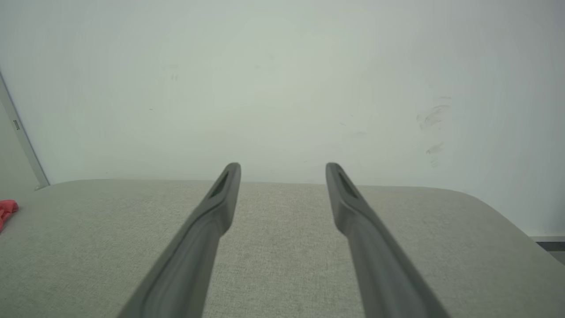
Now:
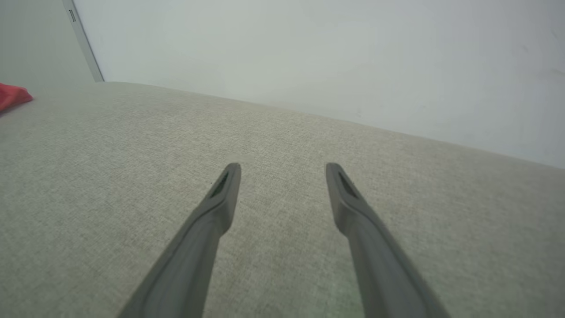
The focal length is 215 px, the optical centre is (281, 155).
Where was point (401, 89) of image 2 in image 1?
[290, 154]
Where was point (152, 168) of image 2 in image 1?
[153, 233]
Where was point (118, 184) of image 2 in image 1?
[138, 244]
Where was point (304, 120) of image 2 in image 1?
hidden
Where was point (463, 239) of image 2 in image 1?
[293, 226]
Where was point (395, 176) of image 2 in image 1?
[273, 209]
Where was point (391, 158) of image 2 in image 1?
[273, 200]
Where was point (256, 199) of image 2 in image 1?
hidden
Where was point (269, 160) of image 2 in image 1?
hidden
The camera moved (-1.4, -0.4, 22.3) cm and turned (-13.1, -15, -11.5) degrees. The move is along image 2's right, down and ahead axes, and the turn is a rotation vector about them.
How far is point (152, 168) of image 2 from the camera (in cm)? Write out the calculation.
In image 1: (153, 233)
Lens distortion: small
Without the rotation = (153, 233) rotated by (13.1, 15, 11.5) degrees = (217, 158)
Shift in x = 217 − 152 = 65 px
Pixels from centre = 217 − 281 = -64 px
Depth = (focal length × move right − pixels from centre × move ahead) / shift = (215 × (-1.4) − (-64) × 22.3) / 65 = (-301 − (-1427.2)) / 65 = 1126.2 / 65 = 17.3 cm
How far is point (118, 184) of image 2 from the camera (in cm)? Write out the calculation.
In image 1: (138, 244)
Lens distortion: small
Without the rotation = (138, 244) rotated by (13.1, 15, 11.5) degrees = (205, 164)
Shift in x = 205 − 118 = 87 px
Pixels from centre = 205 − 281 = -76 px
Depth = (focal length × move right − pixels from centre × move ahead) / shift = (215 × (-1.4) − (-76) × 22.3) / 87 = (-301 − (-1694.8)) / 87 = 1393.8 / 87 = 16.0 cm
